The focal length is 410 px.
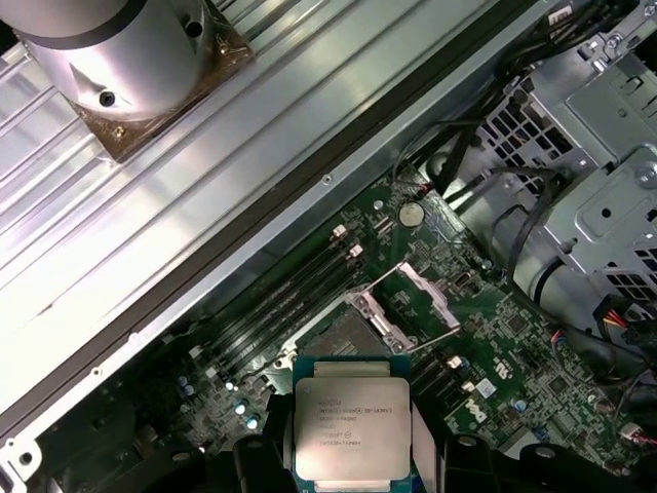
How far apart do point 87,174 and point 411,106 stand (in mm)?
314

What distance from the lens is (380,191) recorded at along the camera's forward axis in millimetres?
339

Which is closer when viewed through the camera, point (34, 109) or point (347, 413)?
point (347, 413)

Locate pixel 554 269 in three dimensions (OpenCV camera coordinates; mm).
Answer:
(187, 15, 332)

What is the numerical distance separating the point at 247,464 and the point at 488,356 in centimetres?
27.8

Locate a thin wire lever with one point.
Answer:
(431, 339)

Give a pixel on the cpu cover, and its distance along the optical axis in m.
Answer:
[440,306], 0.278 m

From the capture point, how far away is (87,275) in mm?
362

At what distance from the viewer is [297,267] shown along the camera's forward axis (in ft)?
1.092

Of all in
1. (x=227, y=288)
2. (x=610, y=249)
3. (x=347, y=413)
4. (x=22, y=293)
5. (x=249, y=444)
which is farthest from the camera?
(x=22, y=293)

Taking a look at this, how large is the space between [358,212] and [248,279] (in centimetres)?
10.5

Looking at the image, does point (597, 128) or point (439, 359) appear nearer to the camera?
point (597, 128)

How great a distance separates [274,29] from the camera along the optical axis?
374 millimetres

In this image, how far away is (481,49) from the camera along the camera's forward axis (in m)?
0.192

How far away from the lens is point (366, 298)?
322 mm

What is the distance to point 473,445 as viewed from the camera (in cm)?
10.5

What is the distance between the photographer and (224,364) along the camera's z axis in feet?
1.072

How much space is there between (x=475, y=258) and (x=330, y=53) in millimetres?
225

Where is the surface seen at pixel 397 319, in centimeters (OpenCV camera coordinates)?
(5.6, 5.6, 33.0)
